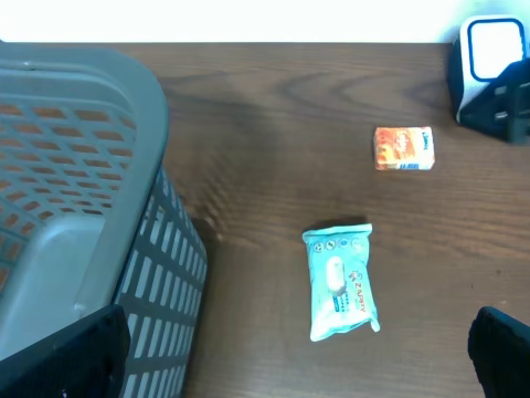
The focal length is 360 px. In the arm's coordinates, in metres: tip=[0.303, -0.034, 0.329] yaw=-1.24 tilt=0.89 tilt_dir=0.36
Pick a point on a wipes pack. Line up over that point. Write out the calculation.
Wipes pack: pixel (343, 309)
Going straight down, the gripper lands at: (304, 357)
Offset right in the image ≈ 0.043 m
Offset up in the image ≈ 0.049 m
Image right, in the arm's axes = (cos(yaw), sin(yaw)) = (cos(-1.24), sin(-1.24)) = (0.325, -0.946)
Image up, in the arm's axes = (-sin(yaw), cos(yaw)) = (0.946, 0.325)
Move = offset right × image right + offset up × image up = 0.043 × (0.325, -0.946) + 0.049 × (0.946, 0.325) = (0.060, -0.025) m
Target = tip + move = (0.303, -0.034) + (0.060, -0.025) = (0.363, -0.059) m
Distance to move = √(0.060² + (-0.025)²) = 0.065 m
Already lined up (within 0.02 m)? 0.065 ≥ 0.02, so no
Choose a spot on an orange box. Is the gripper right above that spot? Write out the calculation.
Orange box: pixel (402, 143)
Going straight down, the gripper lands at: (304, 357)
Offset right in the image ≈ 0.130 m
Offset up in the image ≈ 0.261 m
Image right, in the arm's axes = (cos(yaw), sin(yaw)) = (cos(-1.24), sin(-1.24)) = (0.325, -0.946)
Image up, in the arm's axes = (-sin(yaw), cos(yaw)) = (0.946, 0.325)
Move = offset right × image right + offset up × image up = 0.130 × (0.325, -0.946) + 0.261 × (0.946, 0.325) = (0.289, -0.038) m
Target = tip + move = (0.303, -0.034) + (0.289, -0.038) = (0.592, -0.072) m
Distance to move = √(0.289² + (-0.038)²) = 0.291 m
Lined up (within 0.02 m)? 0.291 ≥ 0.02, so no
